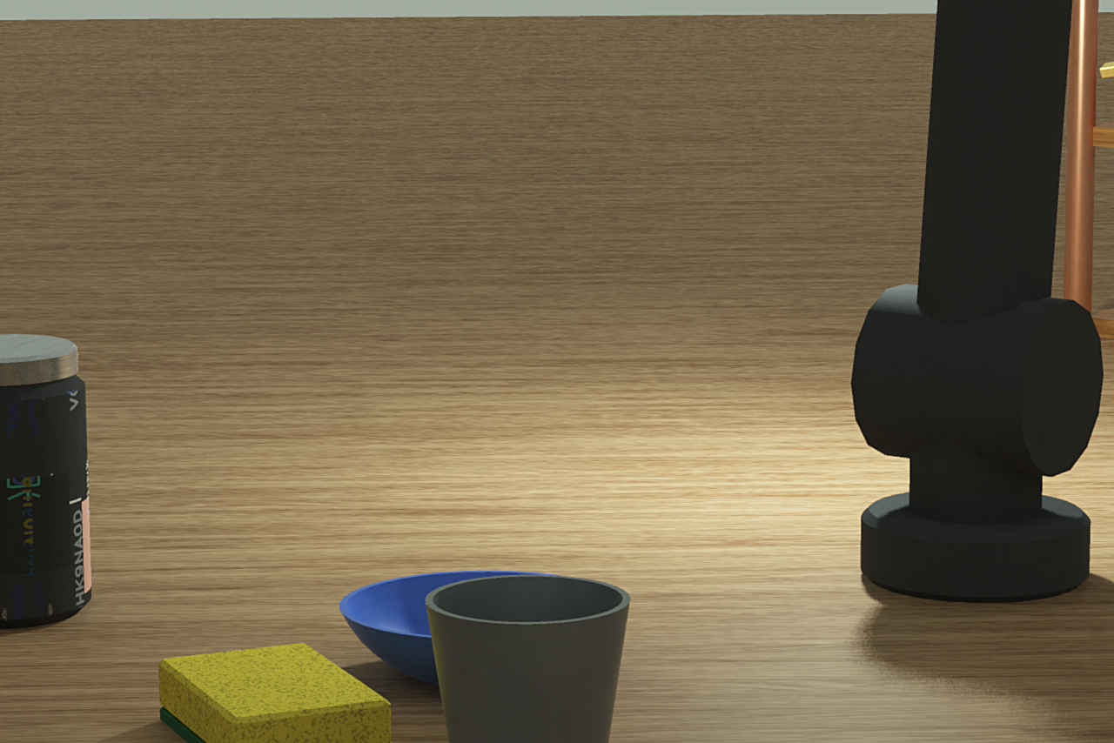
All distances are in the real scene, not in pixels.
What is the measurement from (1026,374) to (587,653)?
1.340 ft

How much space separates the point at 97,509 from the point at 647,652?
1.429 feet

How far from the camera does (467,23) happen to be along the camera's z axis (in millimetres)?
5680

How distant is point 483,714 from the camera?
4.221 feet

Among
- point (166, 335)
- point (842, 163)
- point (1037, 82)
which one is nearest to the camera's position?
point (1037, 82)

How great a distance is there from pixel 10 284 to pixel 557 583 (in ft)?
4.716

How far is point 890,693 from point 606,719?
214 millimetres

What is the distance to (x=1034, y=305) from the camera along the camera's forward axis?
5.357ft

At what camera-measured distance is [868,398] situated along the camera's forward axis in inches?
65.41

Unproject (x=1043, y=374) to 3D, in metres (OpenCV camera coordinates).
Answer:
(0.238, 0.001, 1.626)

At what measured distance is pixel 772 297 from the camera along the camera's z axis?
261.5 centimetres

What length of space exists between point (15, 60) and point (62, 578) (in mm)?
3437

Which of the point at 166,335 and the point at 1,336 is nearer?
the point at 1,336

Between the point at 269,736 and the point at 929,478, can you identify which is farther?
the point at 929,478

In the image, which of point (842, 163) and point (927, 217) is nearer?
point (927, 217)

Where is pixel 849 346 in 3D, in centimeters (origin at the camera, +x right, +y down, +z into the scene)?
(21.0, -1.8, 238.6)

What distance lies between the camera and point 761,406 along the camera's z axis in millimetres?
2157

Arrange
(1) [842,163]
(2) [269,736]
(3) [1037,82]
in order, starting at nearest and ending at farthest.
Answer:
(2) [269,736], (3) [1037,82], (1) [842,163]

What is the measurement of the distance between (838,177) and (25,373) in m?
1.927

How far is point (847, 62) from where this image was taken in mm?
4839

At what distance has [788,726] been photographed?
1.424 m

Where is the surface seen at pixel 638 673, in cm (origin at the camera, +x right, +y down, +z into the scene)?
(3.7, 13.7, 150.9)

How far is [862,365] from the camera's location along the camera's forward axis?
65.39 inches
